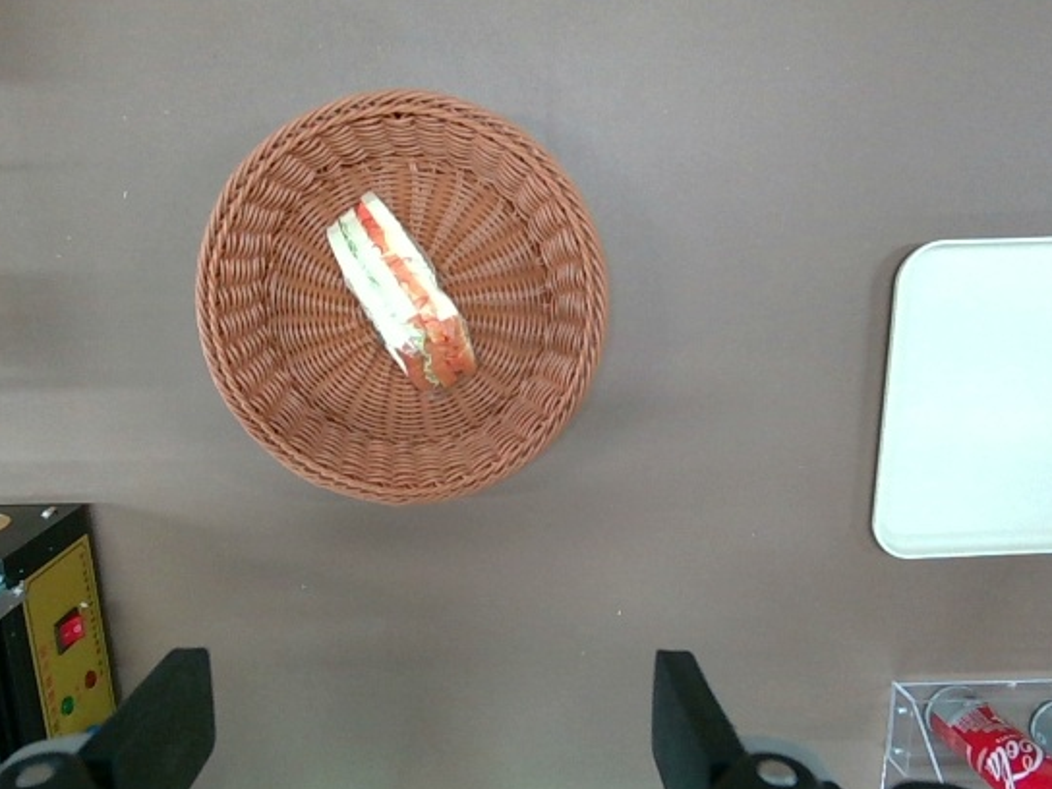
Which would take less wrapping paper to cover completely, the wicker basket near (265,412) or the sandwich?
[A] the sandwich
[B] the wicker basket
[A] the sandwich
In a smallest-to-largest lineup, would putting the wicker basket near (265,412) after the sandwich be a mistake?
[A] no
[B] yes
[A] no
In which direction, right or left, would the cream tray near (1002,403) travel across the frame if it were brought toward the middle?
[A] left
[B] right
[A] left
